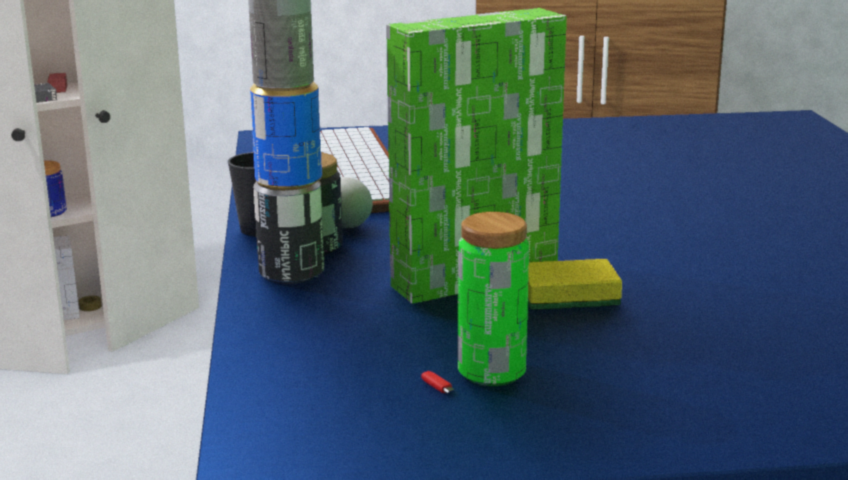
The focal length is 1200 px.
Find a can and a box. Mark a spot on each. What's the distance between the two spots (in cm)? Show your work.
Can: pixel (289, 233), depth ≈ 131.7 cm
Box: pixel (471, 137), depth ≈ 125.6 cm
Gap across the image ≈ 22.2 cm
Depth gap = 131.7 - 125.6 = 6.1 cm
Total distance = √(gap across the image² + depth gap²) = √(22.2² + 6.1²) = 23.0 cm
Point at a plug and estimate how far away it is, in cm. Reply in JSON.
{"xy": [437, 382], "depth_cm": 110.6}
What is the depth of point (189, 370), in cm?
264.0
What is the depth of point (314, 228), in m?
1.332
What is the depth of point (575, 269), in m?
1.301
